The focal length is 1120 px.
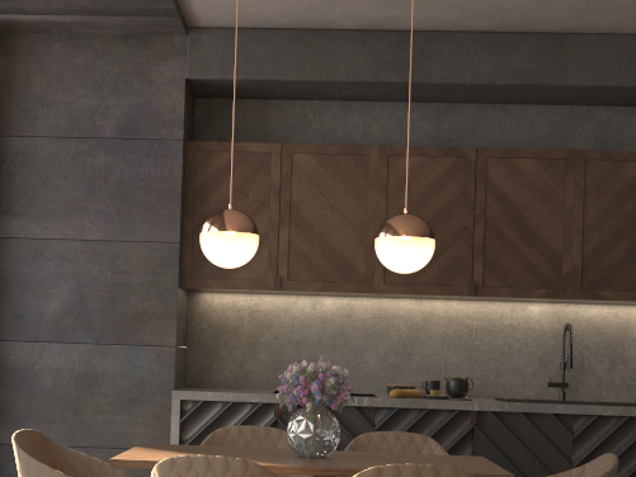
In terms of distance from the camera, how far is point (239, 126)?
23.1ft

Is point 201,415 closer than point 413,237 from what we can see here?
No

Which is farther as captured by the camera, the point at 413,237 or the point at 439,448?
the point at 439,448

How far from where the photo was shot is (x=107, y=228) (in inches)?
255

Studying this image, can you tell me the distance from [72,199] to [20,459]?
2542 millimetres

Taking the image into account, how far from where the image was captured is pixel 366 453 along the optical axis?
469 centimetres

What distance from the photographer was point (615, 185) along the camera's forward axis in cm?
664

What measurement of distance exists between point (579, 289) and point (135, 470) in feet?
9.07

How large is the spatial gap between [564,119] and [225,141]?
2.07 meters

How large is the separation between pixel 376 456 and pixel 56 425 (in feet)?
8.19

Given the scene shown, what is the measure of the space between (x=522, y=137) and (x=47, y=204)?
2891 millimetres

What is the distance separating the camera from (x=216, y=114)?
7.04 m

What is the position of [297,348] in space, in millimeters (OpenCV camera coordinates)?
(-125, 676, 6880)

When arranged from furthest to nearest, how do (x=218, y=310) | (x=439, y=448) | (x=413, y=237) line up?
(x=218, y=310)
(x=439, y=448)
(x=413, y=237)

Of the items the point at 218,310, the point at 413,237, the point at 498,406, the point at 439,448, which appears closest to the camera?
the point at 413,237

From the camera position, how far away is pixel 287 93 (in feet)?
22.6

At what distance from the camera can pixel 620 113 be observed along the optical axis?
23.1 ft

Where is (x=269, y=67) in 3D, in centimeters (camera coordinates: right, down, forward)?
(-28, -98, 657)

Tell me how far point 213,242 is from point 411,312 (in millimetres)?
2721

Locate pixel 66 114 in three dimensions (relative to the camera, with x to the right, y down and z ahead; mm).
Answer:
(-1463, -718, 6542)

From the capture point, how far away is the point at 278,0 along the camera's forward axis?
6.10 meters

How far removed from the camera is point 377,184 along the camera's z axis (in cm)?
664
